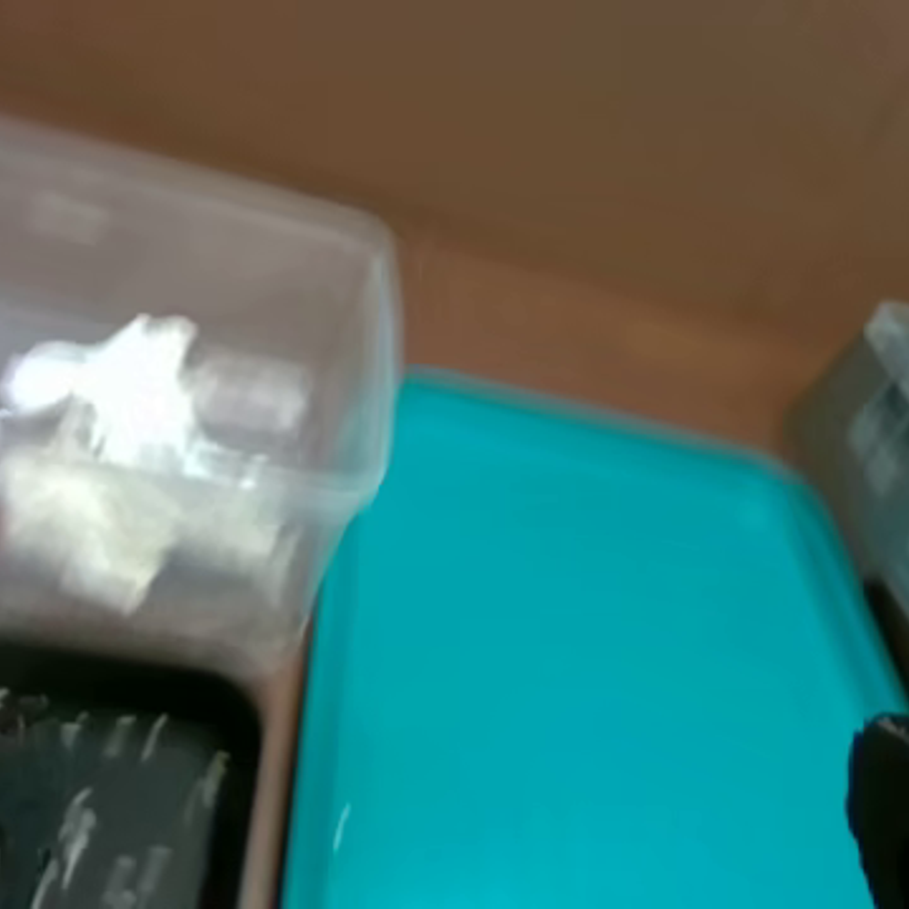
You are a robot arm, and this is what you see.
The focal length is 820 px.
the flat teal tray at (587, 660) lateral side: right
